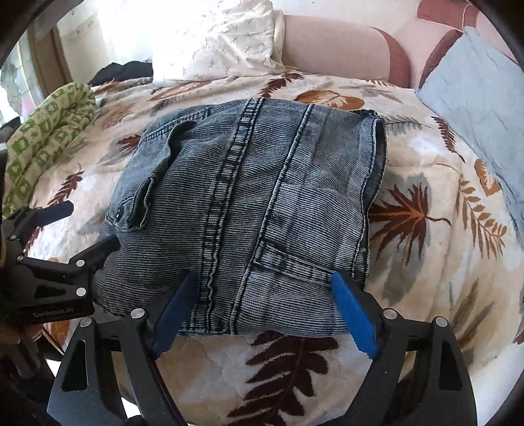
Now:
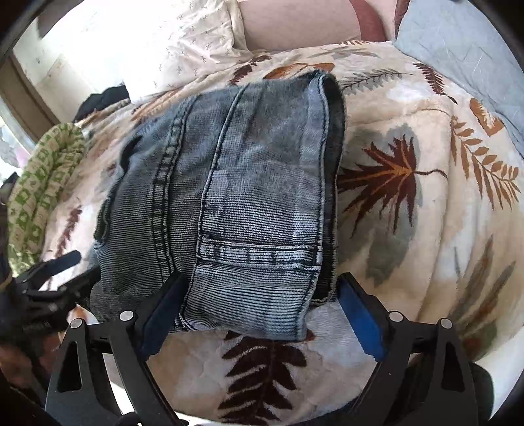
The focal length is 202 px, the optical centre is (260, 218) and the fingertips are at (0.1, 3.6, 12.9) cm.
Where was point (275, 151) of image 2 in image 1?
[333, 179]
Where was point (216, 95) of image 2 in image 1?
[282, 105]
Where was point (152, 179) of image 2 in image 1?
[215, 173]
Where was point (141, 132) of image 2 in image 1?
[190, 118]
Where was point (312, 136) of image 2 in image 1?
[360, 171]
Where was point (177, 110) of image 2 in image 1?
[243, 109]
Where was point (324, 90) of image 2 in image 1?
[375, 132]
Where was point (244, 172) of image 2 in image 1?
[315, 195]
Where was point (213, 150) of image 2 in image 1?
[281, 161]
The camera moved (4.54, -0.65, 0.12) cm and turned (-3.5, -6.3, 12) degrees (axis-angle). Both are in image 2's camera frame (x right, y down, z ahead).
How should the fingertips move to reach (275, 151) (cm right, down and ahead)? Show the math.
In image 1: (333, 179)
Lens distortion: small
With the camera's turn undone = (333, 179) rotated by (3.5, 6.3, -12) degrees = (349, 146)
Shift in x = 349 - 275 = 74 px
Pixels from centre = 349 - 260 = 89 px
Depth = (focal length * move right - pixels from centre * move ahead) / shift = (202 * 4.54 - 89 * 0.12) / 74 = (917.08 - 10.68) / 74 = 906.4 / 74 = 12.2 cm
Right of the camera ~ 1.0 cm
Down from the camera ~ -4.2 cm
Offset = (right, down, depth) - fingertips = (1.0, -4.2, 12.2) - (0.1, 3.6, 12.9) = (0.9, -7.8, -0.7) cm
Between the fingers? no
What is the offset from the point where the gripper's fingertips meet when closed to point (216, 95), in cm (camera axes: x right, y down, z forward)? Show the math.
In image 1: (282, 105)
Lens distortion: too large to triangulate
Estimated depth ~ 12.6 cm
Right of the camera ~ -3.2 cm
Down from the camera ~ -9.1 cm
Offset = (right, down, depth) - fingertips = (-3.2, -9.1, 12.6) - (0.1, 3.6, 12.9) = (-3.3, -12.7, -0.3) cm
Between the fingers? no
